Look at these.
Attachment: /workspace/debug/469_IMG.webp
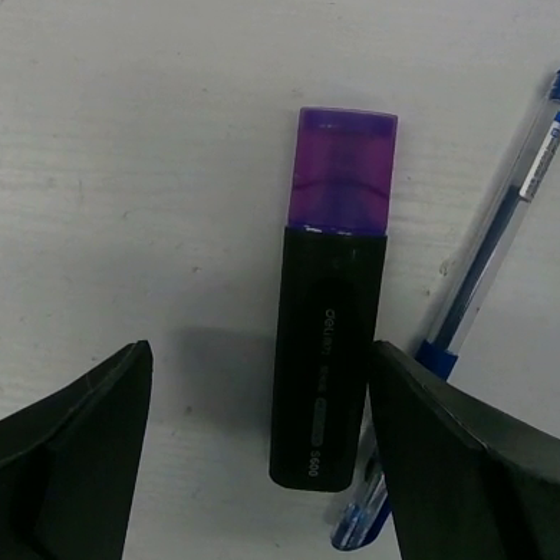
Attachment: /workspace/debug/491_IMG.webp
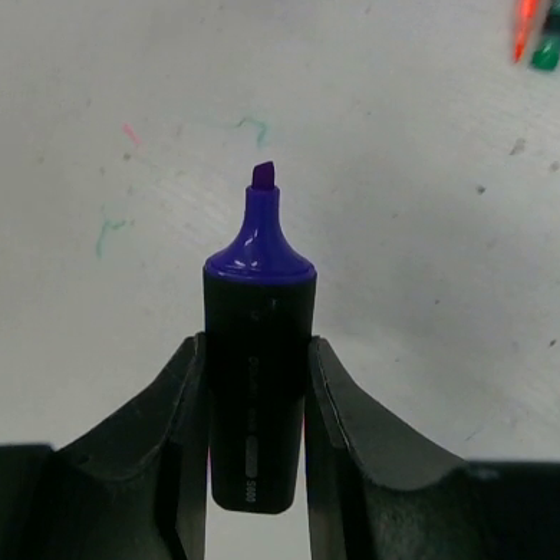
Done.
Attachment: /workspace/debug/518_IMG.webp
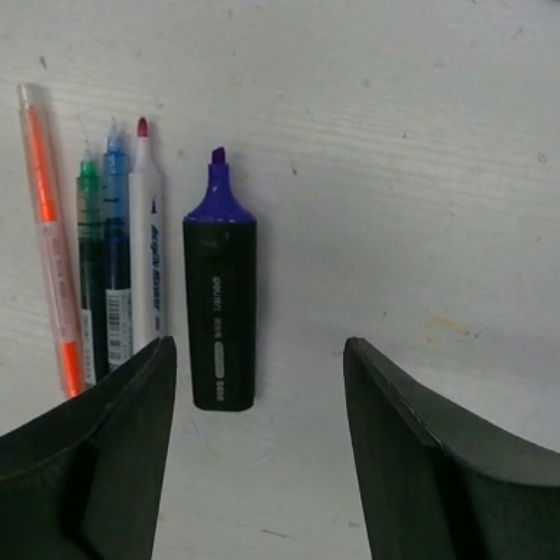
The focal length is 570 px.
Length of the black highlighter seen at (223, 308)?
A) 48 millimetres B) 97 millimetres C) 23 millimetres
B) 97 millimetres
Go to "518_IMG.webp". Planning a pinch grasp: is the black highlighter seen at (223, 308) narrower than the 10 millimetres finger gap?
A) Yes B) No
B) No
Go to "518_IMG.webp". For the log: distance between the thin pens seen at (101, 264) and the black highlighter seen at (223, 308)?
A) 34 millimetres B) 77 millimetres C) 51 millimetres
C) 51 millimetres
